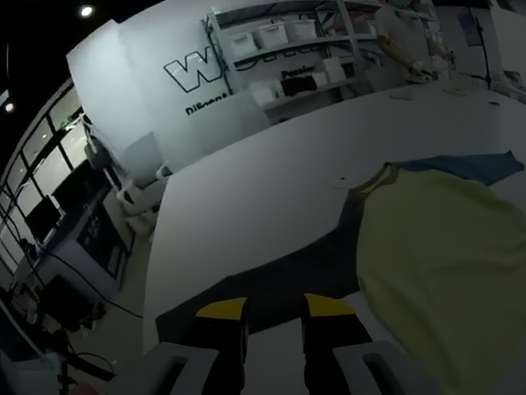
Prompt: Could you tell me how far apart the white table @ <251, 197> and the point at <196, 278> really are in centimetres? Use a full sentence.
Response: Measured in 3D, the distance from the white table @ <251, 197> to the point at <196, 278> is 23.1 cm.

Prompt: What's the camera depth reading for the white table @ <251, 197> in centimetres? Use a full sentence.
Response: Seen from the camera, the white table @ <251, 197> lies at a depth of 48.8 cm.

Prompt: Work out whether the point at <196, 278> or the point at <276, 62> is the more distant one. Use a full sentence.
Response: Comparing the point at <276, 62> and the point at <196, 278>, the more distant object is the point at <276, 62>.

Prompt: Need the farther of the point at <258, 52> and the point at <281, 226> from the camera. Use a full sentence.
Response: Comparing how far the point at <258, 52> and the point at <281, 226> are from the camera, the farther is the point at <258, 52>.

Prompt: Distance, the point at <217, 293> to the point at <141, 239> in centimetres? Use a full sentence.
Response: The 3D distance between the point at <217, 293> and the point at <141, 239> comes to 226.6 cm.

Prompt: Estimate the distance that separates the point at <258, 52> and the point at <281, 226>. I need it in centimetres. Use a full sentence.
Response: Measured in 3D, the distance from the point at <258, 52> to the point at <281, 226> is 184.8 cm.

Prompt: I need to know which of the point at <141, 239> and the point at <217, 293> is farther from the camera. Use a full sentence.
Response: Comparing how far the point at <141, 239> and the point at <217, 293> are from the camera, the farther is the point at <141, 239>.

